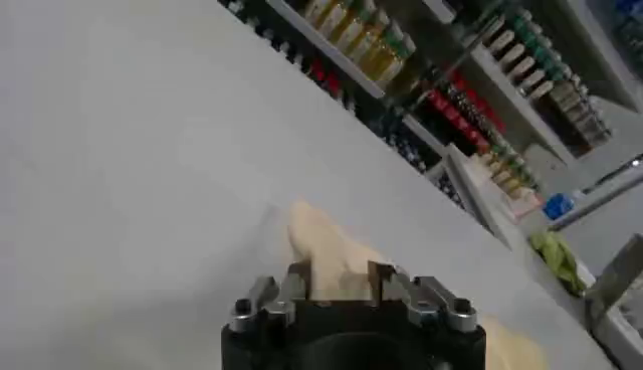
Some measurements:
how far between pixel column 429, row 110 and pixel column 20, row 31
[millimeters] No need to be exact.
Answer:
Around 1377 mm
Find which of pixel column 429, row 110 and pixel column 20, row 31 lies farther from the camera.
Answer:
Pixel column 429, row 110
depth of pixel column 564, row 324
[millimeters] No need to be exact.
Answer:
Around 692 mm
